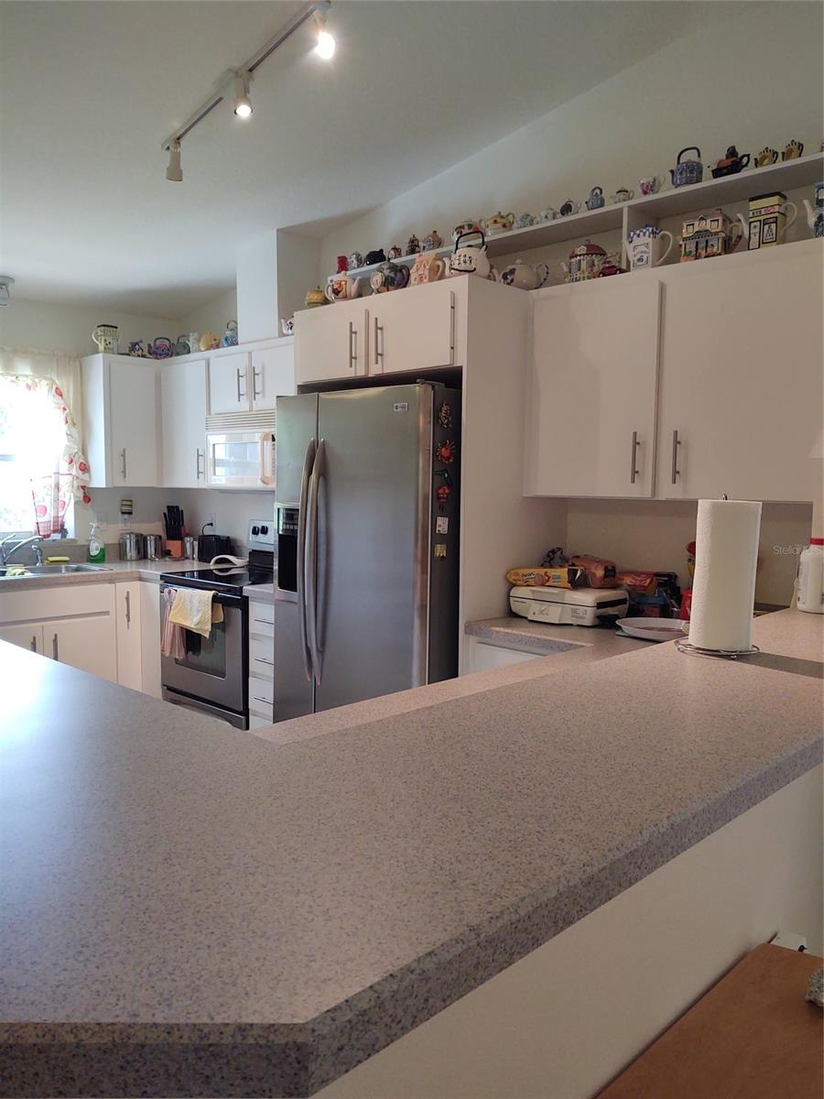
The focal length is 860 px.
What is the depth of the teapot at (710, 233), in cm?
283.3
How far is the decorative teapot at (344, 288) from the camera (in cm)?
359.5
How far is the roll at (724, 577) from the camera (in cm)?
165.0
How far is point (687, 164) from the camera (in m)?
2.916
